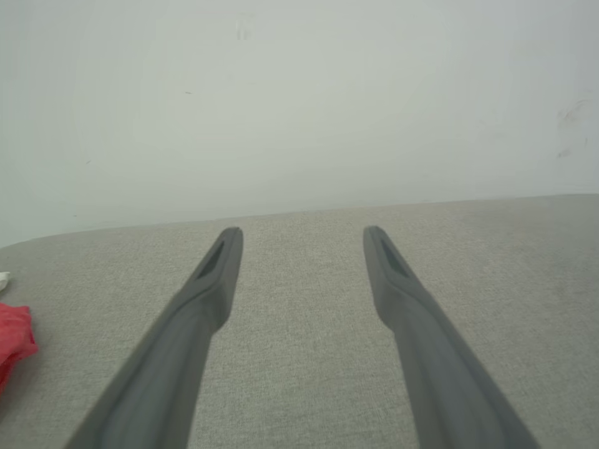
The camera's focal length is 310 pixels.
Which one is closer up, pixel (286, 317) or pixel (189, 115)? pixel (286, 317)
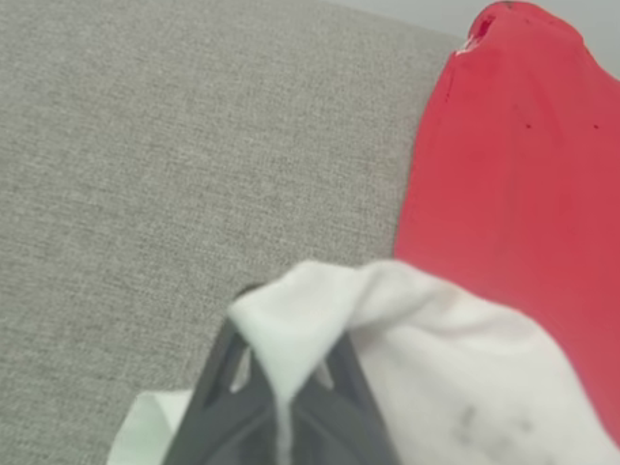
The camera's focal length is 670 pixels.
Which one is closer up, pixel (121, 68) or pixel (449, 22)? pixel (121, 68)
